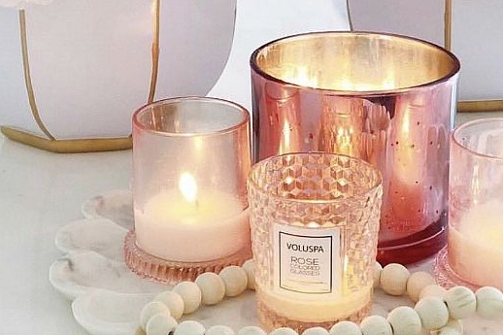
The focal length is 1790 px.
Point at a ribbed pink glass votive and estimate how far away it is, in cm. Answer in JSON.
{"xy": [188, 187], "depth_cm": 102.7}
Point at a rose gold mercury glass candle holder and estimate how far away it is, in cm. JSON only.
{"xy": [367, 121], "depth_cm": 101.0}
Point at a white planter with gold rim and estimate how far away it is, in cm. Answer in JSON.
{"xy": [88, 44], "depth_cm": 116.6}
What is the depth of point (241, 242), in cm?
102.7
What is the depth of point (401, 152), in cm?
101.7
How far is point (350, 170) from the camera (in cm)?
99.2
